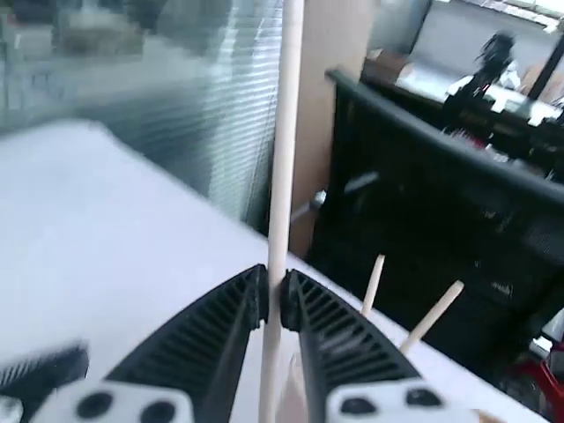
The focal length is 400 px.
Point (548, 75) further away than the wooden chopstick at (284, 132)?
yes
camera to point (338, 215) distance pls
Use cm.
75.6
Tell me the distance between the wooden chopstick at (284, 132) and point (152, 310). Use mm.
347
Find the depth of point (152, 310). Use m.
0.414
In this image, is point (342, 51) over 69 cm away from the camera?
yes
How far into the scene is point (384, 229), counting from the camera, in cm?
68.1
